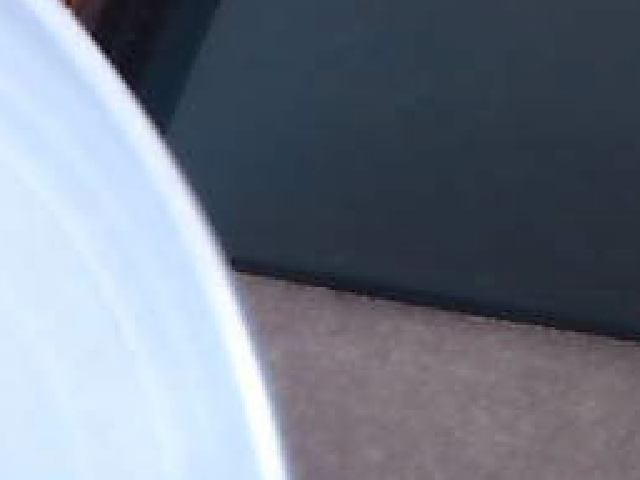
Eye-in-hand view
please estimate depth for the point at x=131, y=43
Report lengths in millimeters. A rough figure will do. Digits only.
456
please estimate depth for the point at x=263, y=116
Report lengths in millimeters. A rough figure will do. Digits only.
427
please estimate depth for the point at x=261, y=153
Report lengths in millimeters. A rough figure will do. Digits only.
419
